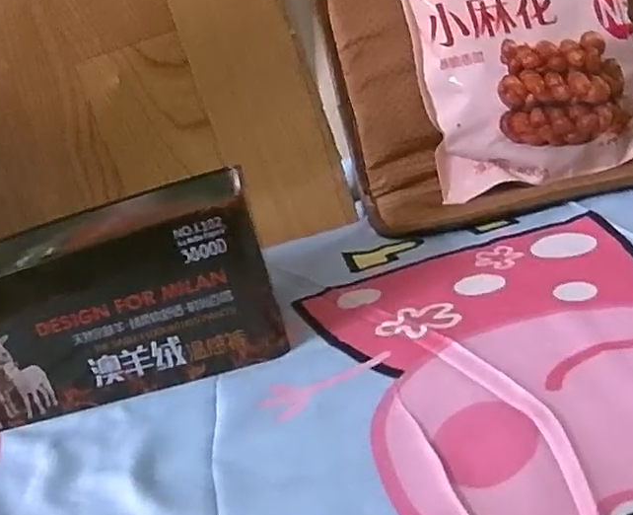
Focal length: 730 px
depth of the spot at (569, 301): 13.5 in
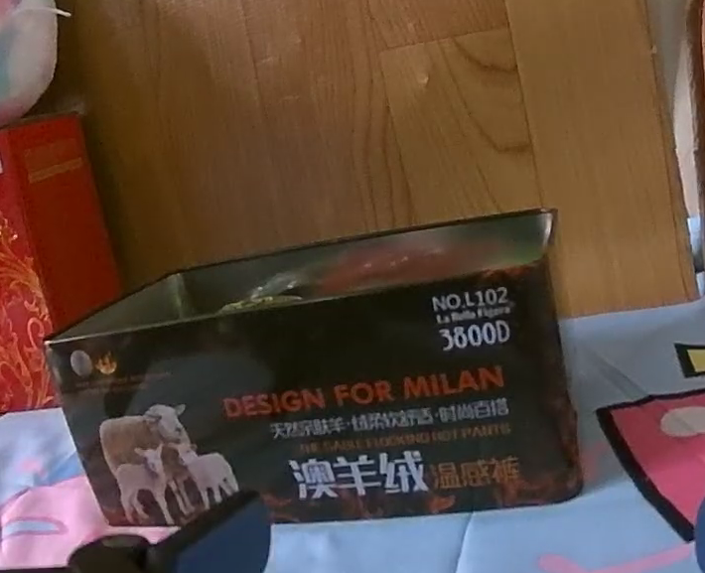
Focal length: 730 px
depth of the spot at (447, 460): 9.3 in
